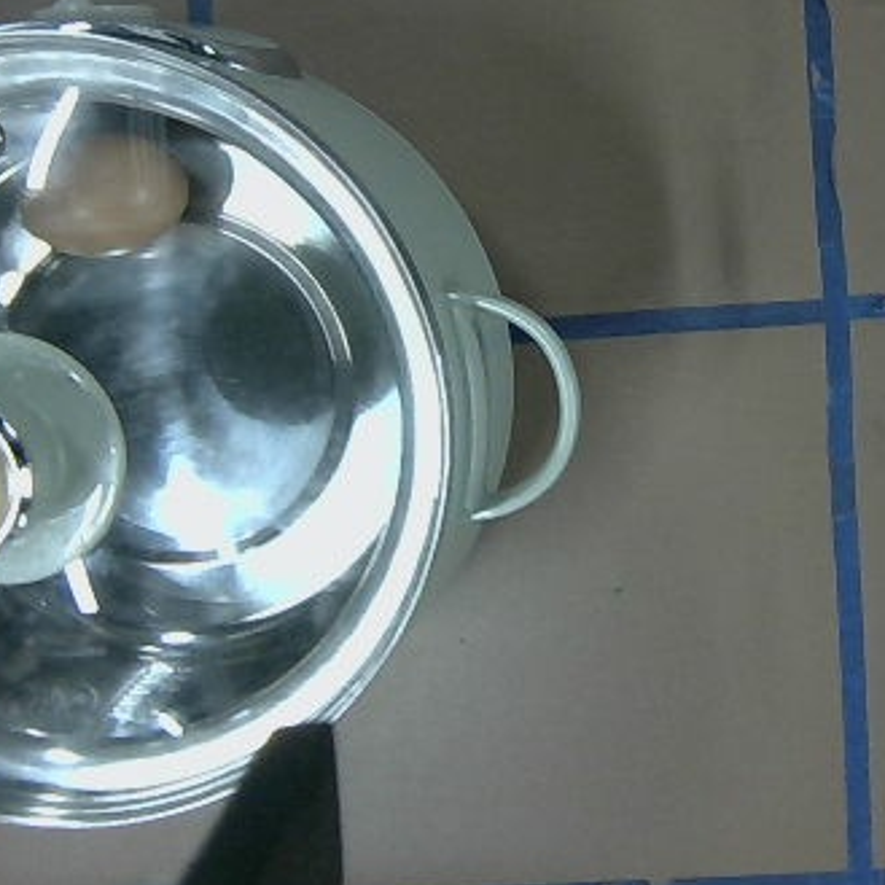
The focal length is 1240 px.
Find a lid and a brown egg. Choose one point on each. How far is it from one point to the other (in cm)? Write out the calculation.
Lid: at (47, 606), depth ≈ 44.1 cm
Brown egg: at (111, 197), depth ≈ 43.3 cm
Offset across the image ≈ 14.7 cm
Depth offset = 44.1 - 43.3 = 0.8 cm
Total distance = √(offset across the image² + depth offset²) = √(14.7² + 0.8²) = 14.7 cm
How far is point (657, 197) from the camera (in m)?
0.492
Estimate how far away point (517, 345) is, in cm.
49.8
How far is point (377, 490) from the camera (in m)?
0.452
